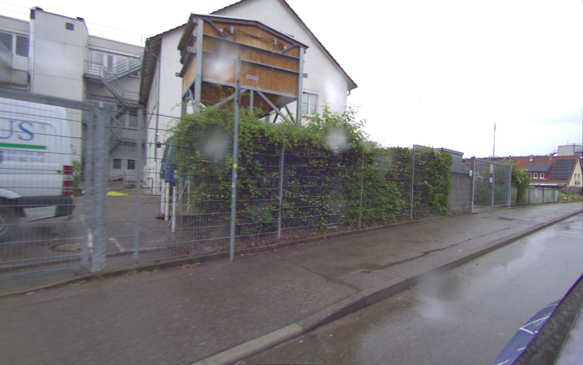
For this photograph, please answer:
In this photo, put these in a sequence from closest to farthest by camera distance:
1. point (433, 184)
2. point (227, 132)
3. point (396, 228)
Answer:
point (227, 132) < point (396, 228) < point (433, 184)

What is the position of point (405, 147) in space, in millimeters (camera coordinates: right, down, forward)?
(3443, -898, 8822)

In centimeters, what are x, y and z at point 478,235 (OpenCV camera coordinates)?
(470, 134, 741)

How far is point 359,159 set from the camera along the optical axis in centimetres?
729

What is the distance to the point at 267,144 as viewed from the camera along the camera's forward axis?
5.60 metres

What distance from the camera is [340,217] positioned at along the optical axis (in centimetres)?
691

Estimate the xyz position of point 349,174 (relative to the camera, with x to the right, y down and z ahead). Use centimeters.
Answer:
(142, -10, 696)

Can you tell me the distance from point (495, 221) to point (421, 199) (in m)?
2.70

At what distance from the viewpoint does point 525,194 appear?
57.2 feet

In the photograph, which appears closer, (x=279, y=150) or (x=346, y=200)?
(x=279, y=150)

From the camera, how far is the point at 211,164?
5264mm

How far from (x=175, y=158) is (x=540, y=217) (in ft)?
45.0

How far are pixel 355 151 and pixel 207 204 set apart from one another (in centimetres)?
365

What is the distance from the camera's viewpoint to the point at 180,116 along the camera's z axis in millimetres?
4452

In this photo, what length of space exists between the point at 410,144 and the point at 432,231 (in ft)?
13.2

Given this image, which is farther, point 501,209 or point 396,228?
point 501,209

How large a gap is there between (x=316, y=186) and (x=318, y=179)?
833 mm

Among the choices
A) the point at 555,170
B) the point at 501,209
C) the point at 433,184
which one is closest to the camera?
the point at 433,184

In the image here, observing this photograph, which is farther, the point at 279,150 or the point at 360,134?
the point at 360,134

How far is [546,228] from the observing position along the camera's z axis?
9.43 metres

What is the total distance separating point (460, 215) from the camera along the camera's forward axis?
10.8 meters

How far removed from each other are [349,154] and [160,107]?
10508 millimetres

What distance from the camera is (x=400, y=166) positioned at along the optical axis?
8594 mm
